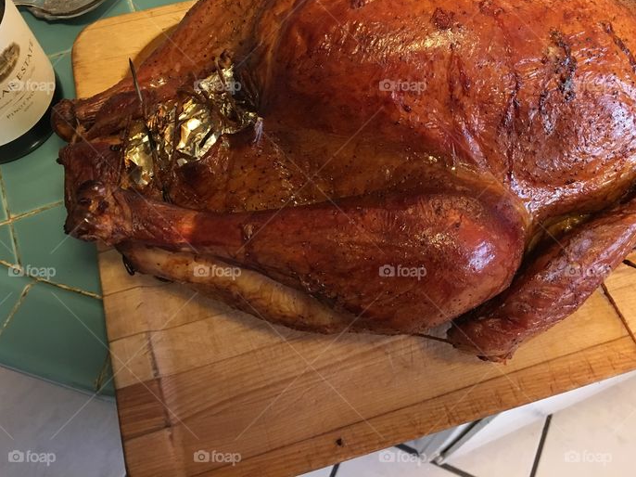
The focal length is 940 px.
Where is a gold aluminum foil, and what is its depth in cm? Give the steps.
Location: (184, 127)
Endpoints: (123, 177), (240, 88)
Apparent size = √((240 − 123)² + (177 − 88)²) = 147 px
Real size ≈ 9.3 cm
Depth = focal length × real size / apparent size = 940 × 9.3 / 147 = 59.5 cm
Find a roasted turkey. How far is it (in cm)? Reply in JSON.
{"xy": [398, 134], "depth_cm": 55.0}
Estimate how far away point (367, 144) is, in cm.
55.8
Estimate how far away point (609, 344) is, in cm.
61.1
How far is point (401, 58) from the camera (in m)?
0.545
